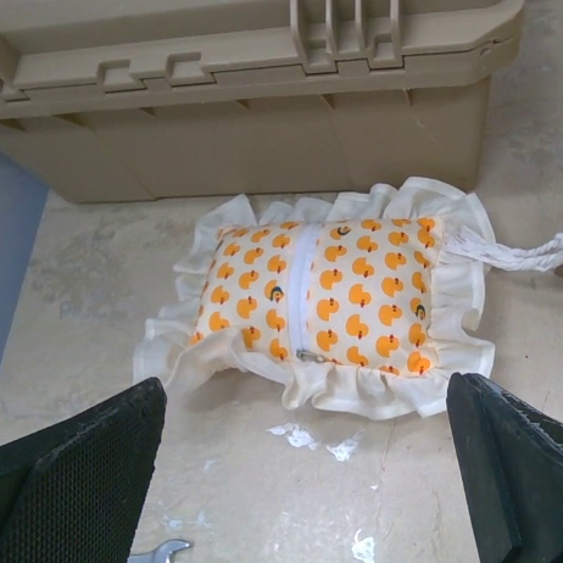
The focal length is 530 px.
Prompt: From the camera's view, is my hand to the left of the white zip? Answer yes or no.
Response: no

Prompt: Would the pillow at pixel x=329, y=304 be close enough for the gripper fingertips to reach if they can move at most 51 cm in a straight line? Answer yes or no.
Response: yes

